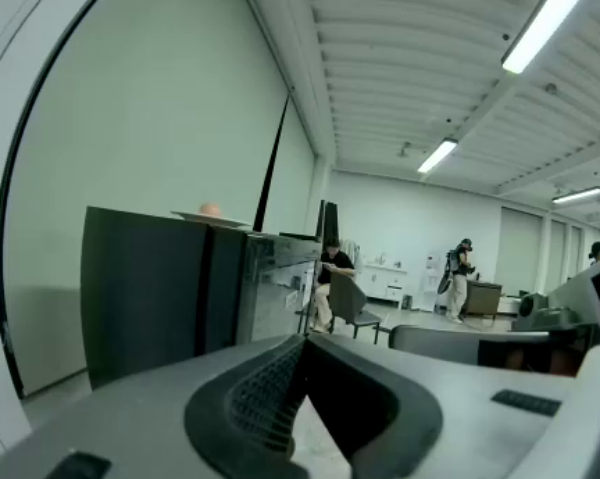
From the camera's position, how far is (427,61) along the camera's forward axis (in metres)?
1.58

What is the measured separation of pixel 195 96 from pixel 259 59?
33.71 inches

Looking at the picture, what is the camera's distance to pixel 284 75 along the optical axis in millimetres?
1828

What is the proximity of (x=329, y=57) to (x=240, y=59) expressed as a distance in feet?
4.28

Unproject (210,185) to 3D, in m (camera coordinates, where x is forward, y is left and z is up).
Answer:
(1.261, 0.574, 0.344)

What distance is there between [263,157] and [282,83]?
0.89m

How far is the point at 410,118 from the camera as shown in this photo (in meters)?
2.68

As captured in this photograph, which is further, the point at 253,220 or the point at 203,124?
the point at 253,220

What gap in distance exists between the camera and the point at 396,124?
9.577 feet

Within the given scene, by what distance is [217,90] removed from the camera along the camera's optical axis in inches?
41.93

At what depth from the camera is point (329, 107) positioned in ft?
9.42

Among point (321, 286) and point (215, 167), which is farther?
point (321, 286)

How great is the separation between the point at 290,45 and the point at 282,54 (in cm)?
14.7

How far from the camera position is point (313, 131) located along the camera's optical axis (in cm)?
305.8

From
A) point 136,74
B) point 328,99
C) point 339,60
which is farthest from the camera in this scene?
point 328,99

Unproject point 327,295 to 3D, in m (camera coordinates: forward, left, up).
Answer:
(2.538, -0.332, -0.691)

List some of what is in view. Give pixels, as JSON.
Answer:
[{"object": "plate", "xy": [210, 220]}]

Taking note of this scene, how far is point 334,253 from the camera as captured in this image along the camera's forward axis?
2.81 meters
